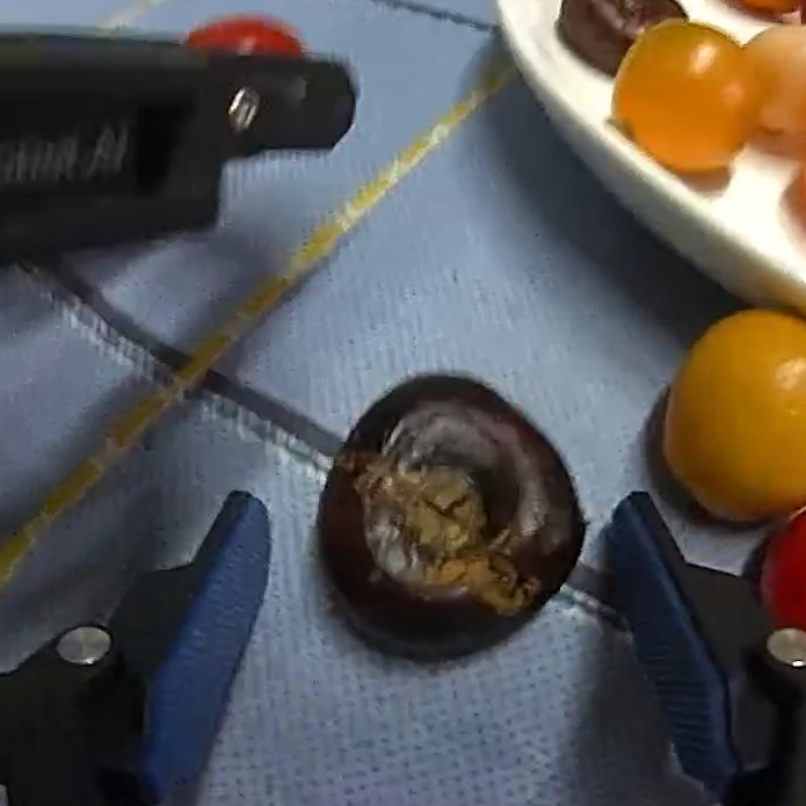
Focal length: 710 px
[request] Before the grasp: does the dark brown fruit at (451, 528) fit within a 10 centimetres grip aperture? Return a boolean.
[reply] true
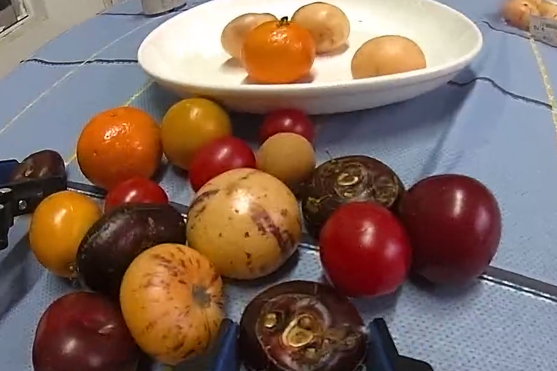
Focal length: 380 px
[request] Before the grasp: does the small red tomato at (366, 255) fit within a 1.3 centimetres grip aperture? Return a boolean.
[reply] false
